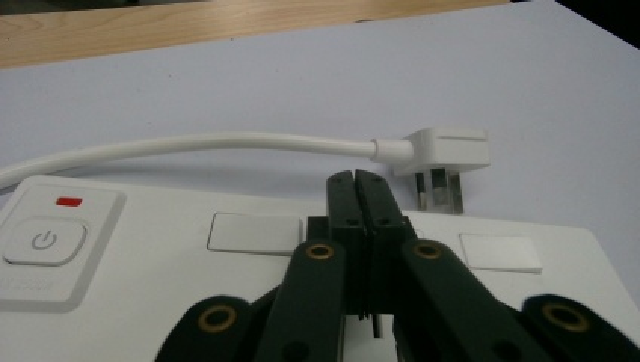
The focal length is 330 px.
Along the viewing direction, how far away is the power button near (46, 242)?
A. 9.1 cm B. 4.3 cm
A.

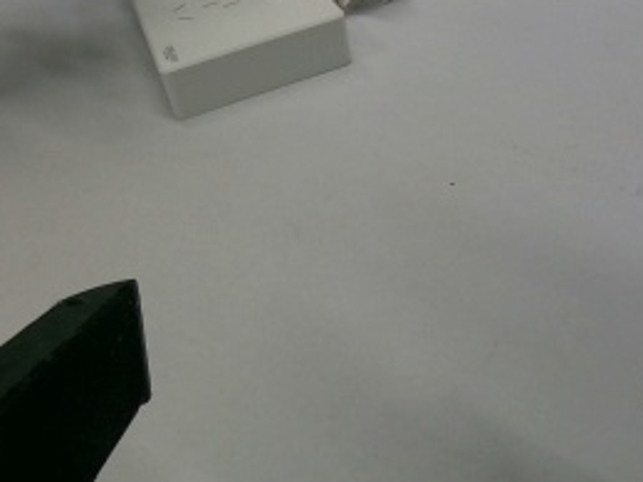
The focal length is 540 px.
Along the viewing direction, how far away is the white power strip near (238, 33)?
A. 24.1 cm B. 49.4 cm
A.

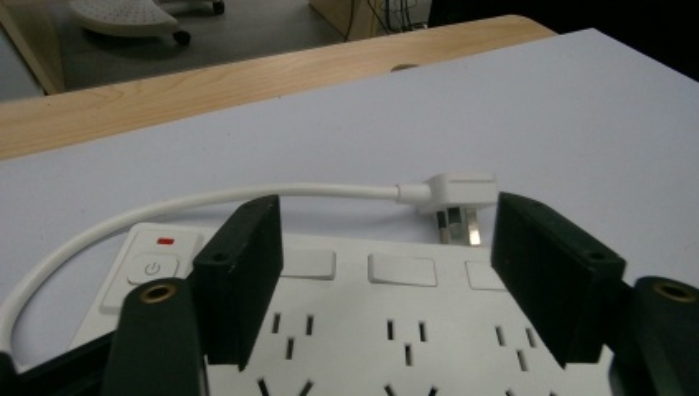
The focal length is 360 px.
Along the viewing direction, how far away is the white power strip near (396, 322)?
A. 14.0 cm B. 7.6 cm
A.

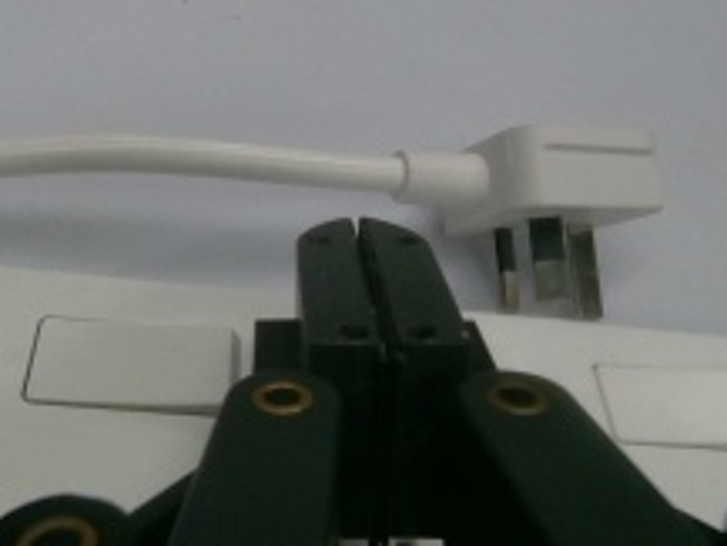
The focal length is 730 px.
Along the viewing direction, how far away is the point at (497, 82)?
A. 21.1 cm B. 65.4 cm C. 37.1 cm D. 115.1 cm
A.

